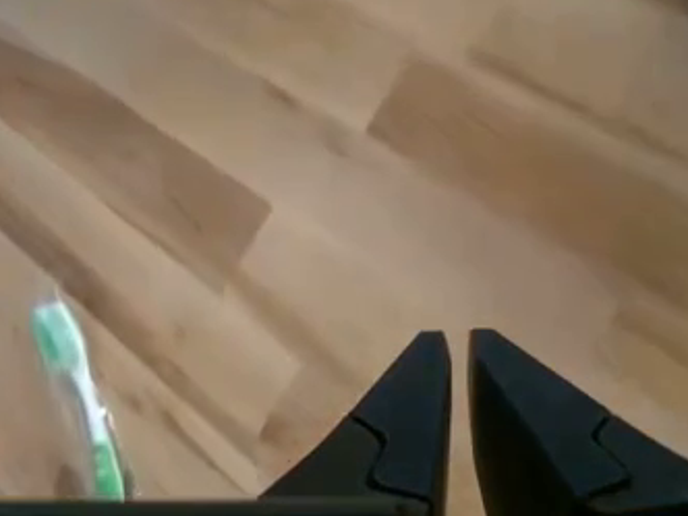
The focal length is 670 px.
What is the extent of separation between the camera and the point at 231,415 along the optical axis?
0.893 ft

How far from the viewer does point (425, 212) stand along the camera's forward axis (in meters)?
0.250

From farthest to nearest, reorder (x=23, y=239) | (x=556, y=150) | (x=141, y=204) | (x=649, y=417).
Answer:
(x=23, y=239)
(x=141, y=204)
(x=556, y=150)
(x=649, y=417)

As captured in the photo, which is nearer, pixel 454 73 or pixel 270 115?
pixel 454 73

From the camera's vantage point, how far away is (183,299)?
293 millimetres

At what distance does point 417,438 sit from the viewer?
0.069m

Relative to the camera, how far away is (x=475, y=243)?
240 mm

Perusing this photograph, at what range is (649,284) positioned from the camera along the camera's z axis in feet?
0.691

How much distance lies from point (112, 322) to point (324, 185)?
0.377ft

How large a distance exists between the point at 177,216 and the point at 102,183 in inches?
1.95

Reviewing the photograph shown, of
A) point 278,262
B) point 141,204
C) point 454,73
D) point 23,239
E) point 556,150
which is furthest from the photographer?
point 23,239

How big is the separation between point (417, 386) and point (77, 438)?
0.261 m

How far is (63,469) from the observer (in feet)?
0.998

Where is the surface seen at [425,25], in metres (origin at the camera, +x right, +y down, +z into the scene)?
(0.033, -0.093, 0.264)

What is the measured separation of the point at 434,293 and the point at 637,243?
0.072 meters

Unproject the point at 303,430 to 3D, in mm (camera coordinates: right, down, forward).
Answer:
(-14, 64, 257)

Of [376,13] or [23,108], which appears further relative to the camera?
[23,108]

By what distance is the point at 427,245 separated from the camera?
0.812ft

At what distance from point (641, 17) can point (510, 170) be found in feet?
0.231

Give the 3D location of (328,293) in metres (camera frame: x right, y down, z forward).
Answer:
(-0.005, 0.013, 0.262)

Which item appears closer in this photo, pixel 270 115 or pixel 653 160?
pixel 653 160

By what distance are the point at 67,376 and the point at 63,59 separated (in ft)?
0.530

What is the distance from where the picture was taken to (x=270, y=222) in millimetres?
280
